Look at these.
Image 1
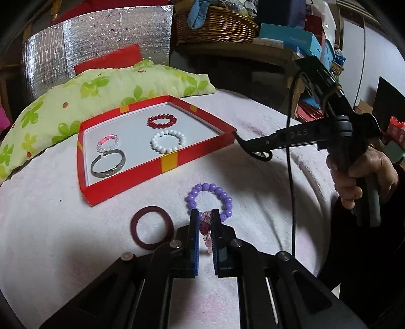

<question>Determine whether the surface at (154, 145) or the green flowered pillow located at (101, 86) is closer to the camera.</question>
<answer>the surface at (154, 145)</answer>
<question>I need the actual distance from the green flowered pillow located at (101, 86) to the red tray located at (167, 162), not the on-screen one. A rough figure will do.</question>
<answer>362 mm</answer>
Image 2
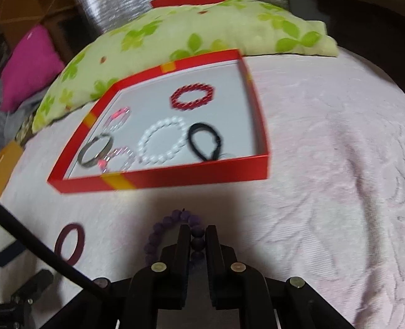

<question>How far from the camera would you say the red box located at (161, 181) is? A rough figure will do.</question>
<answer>167 mm</answer>
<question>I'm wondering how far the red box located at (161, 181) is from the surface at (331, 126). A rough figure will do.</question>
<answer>196 mm</answer>
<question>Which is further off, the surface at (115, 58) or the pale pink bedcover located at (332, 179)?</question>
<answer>the surface at (115, 58)</answer>
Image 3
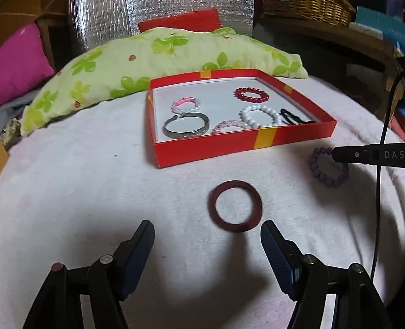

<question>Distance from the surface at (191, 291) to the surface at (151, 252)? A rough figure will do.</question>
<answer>45 mm</answer>
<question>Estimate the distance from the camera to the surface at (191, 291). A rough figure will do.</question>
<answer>107 mm</answer>
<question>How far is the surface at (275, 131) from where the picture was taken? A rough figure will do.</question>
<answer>199 mm</answer>
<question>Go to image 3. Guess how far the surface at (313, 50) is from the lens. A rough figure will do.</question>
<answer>803 mm</answer>
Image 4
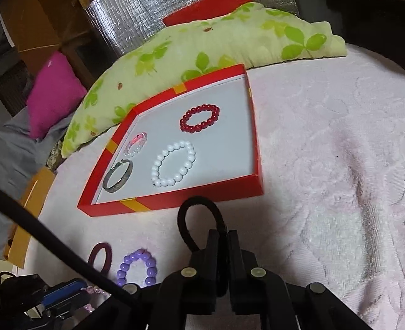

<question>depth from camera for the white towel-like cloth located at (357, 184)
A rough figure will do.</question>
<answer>130 mm</answer>
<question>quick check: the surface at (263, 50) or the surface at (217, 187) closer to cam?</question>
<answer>the surface at (217, 187)</answer>
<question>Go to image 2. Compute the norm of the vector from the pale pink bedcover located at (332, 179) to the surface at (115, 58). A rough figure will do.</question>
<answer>464 mm</answer>
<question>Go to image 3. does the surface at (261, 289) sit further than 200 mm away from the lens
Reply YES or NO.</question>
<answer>NO</answer>
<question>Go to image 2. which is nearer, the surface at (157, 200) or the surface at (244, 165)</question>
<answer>the surface at (244, 165)</answer>
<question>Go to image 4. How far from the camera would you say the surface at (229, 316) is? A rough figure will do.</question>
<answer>108 mm</answer>
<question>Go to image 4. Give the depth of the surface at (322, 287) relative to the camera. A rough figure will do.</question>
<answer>57 mm</answer>
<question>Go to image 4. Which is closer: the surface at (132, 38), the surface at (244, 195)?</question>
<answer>the surface at (244, 195)</answer>
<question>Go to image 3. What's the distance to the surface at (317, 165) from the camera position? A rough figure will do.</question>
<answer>186 mm</answer>
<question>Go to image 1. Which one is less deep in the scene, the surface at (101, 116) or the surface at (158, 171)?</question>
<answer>the surface at (158, 171)</answer>
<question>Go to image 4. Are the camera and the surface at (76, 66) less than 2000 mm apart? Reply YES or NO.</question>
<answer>YES</answer>
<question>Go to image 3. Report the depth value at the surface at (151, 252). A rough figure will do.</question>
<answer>129 mm</answer>
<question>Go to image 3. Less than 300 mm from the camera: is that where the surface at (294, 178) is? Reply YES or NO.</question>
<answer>YES</answer>
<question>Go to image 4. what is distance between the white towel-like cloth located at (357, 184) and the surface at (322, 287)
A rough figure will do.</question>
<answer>120 mm</answer>
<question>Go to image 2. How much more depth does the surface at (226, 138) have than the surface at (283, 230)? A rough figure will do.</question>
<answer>68 mm</answer>
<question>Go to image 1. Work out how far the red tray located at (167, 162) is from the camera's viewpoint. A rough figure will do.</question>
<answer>208 mm</answer>
